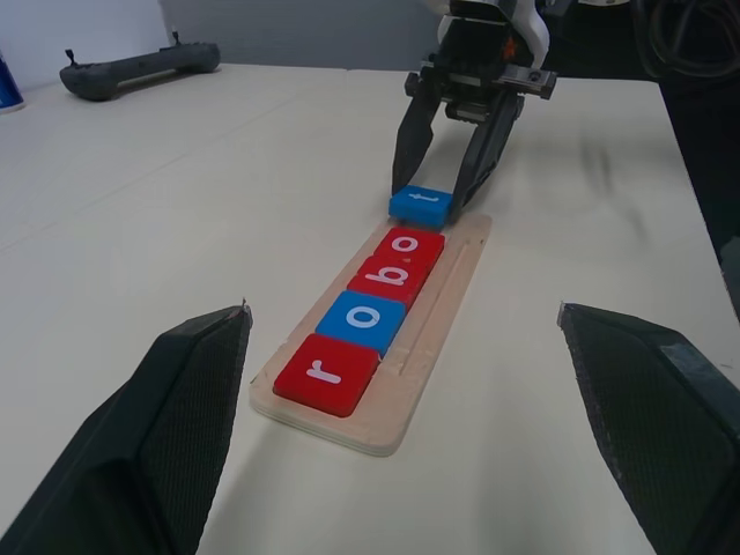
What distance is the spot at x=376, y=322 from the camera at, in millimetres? around 193 millimetres
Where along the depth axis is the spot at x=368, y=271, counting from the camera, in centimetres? around 22.8 centimetres
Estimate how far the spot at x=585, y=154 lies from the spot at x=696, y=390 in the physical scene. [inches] around 13.6 inches
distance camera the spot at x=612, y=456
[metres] around 0.082 metres
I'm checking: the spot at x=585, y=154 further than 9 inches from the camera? yes
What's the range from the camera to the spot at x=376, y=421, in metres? around 0.155 metres
